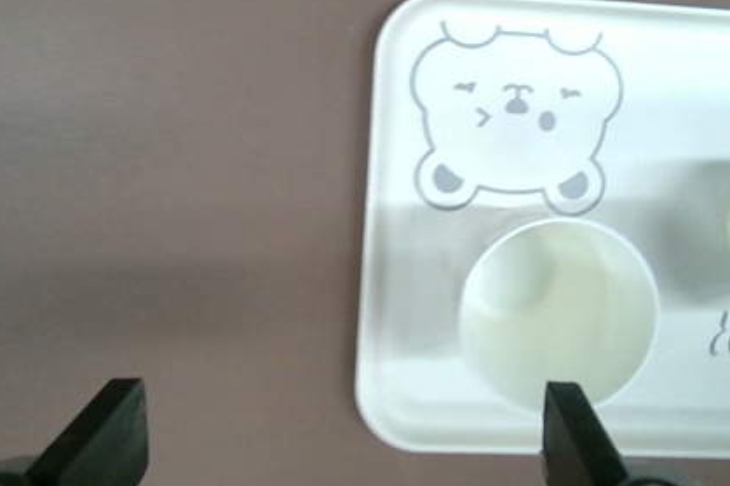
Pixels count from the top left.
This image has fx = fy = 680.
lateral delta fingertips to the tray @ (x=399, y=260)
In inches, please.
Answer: 0.6 right
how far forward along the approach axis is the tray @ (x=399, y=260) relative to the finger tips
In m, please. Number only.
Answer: 0.163
